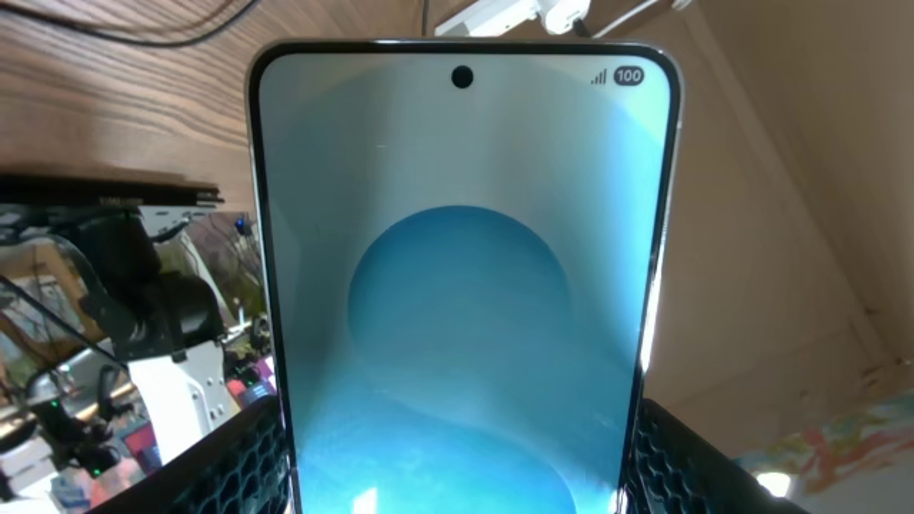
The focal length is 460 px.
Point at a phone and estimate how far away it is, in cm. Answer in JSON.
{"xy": [464, 159], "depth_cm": 7.8}
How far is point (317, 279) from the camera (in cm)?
8.4
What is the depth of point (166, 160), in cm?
43.6
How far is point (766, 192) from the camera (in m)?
0.805
